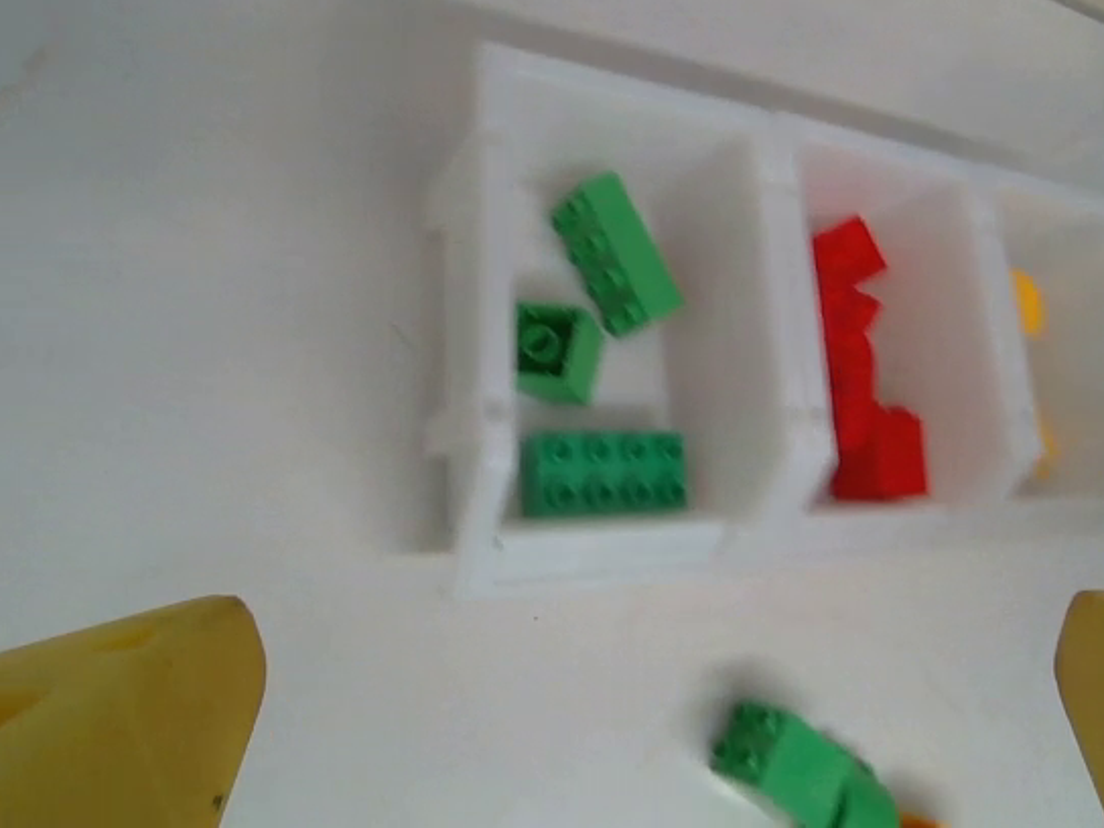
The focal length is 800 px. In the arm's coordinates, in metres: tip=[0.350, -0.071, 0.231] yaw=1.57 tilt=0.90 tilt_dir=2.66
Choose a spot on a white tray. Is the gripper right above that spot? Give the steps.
White tray: at (784, 333)
Going straight down, the gripper lands at: (345, 618)
Offset right in the picture ≈ 0.132 m
Offset up in the picture ≈ 0.098 m
Picture right, in the arm's axes = (cos(yaw), sin(yaw)) = (cos(1.57), sin(1.57)) = (0.001, 1.000)
Picture up, in the arm's axes = (-sin(yaw), cos(yaw)) = (-1.000, 0.001)
Move = offset right · picture right + offset up · picture up = 0.132 · (0.001, 1.000) + 0.098 · (-1.000, 0.001) = (-0.098, 0.132) m
Goal = tip + move = (0.350, -0.071) + (-0.098, 0.132) = (0.252, 0.061) m
Distance to move = √((-0.098)² + 0.132²) = 0.164 m
Lined up (within 0.02 m)? 0.164 ≥ 0.02, so no
